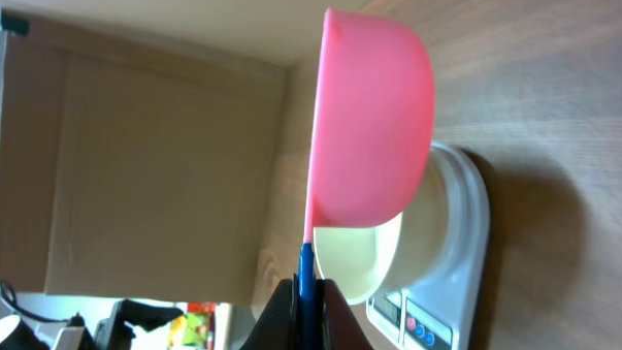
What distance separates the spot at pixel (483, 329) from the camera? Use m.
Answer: approximately 0.283 m
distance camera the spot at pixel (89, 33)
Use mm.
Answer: approximately 896 mm
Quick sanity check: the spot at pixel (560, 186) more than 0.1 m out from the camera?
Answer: yes
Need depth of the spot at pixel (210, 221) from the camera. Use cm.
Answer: approximately 102.8 cm
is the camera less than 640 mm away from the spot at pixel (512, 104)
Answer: yes
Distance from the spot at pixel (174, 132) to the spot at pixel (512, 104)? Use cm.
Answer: approximately 89.5 cm
